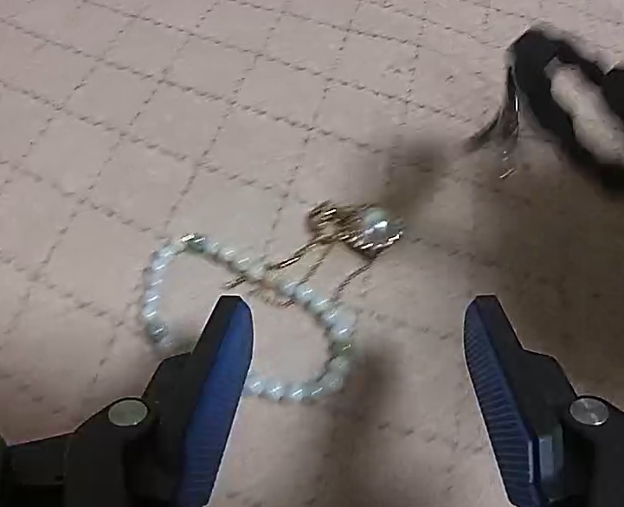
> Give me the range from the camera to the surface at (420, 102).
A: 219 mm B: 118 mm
A
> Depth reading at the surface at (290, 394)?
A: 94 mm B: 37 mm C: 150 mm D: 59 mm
C
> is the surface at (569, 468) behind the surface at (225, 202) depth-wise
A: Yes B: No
B
